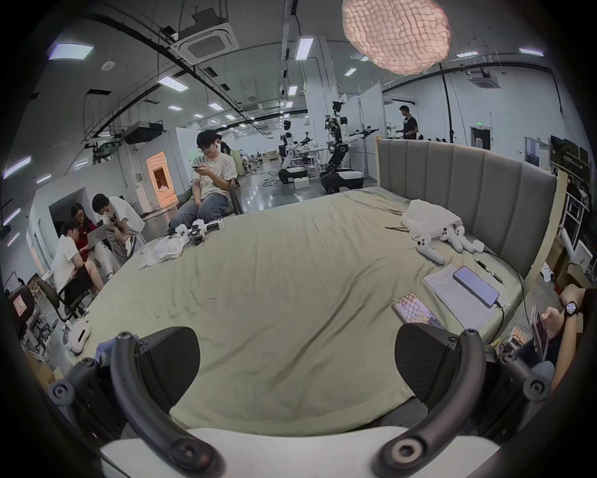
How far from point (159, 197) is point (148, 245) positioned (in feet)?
22.832

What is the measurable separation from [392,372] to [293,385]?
0.618ft

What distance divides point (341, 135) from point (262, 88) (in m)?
6.365

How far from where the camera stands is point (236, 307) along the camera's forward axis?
45.9cm

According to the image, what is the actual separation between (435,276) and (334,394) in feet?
1.362

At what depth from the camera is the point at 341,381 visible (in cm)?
25.2

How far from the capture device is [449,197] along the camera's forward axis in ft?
1.945

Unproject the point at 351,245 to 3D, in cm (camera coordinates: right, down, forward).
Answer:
(19.4, 2.2, 63.1)

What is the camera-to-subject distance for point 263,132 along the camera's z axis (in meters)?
6.657

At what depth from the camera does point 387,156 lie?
986 millimetres

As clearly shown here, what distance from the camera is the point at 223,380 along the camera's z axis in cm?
27.3

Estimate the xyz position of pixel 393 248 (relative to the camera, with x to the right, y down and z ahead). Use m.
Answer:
(0.336, 0.031, 0.570)

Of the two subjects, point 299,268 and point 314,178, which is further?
point 314,178

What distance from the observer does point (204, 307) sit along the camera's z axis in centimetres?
46.8

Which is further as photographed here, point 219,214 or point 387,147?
point 219,214

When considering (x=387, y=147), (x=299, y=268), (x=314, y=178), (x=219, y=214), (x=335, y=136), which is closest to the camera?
(x=299, y=268)

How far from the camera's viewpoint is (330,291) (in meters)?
0.462

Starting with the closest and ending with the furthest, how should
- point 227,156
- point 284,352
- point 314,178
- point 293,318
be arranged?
point 284,352, point 293,318, point 227,156, point 314,178

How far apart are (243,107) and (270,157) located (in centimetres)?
290.1

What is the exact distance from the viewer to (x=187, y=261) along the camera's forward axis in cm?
73.5

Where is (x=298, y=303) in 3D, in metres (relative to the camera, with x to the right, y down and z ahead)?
(-0.002, 0.168, 0.444)

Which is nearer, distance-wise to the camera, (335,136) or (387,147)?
(387,147)

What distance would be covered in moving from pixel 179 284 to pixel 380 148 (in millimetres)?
1394
